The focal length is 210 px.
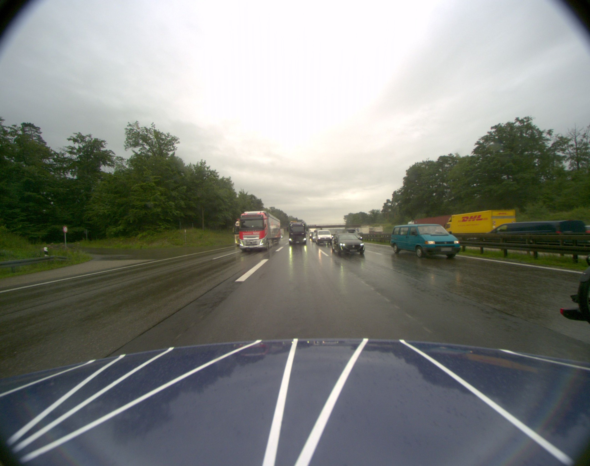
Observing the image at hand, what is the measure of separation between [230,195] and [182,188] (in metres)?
17.8

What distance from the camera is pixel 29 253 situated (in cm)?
1379

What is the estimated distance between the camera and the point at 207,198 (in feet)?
145

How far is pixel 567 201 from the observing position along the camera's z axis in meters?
35.8

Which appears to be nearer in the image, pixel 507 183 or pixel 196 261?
pixel 196 261

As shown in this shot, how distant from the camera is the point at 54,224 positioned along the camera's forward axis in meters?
42.4

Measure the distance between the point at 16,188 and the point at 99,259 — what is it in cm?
647

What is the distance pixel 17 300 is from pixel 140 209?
29.4m

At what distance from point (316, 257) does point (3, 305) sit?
490 inches

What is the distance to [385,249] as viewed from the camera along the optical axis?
1786 centimetres

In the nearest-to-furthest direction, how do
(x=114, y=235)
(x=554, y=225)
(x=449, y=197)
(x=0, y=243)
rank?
(x=554, y=225) → (x=0, y=243) → (x=114, y=235) → (x=449, y=197)

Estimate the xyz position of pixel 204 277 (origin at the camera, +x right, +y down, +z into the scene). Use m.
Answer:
(-3.78, 1.72, 8.56)

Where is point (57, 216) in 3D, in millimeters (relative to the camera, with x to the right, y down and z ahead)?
(-47918, -3882, 41546)

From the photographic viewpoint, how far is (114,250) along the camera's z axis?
24.8 m

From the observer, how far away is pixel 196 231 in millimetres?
36948

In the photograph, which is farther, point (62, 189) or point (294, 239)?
point (62, 189)

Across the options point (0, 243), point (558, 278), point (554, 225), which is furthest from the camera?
point (0, 243)

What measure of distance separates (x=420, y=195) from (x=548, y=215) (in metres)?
43.4

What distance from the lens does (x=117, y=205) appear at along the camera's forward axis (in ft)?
110

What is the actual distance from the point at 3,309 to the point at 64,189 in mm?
55693

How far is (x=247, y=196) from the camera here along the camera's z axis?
68634mm

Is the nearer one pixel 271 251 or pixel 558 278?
pixel 558 278

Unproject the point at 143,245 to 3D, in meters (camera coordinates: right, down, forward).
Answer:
(-21.31, 1.45, 28.84)
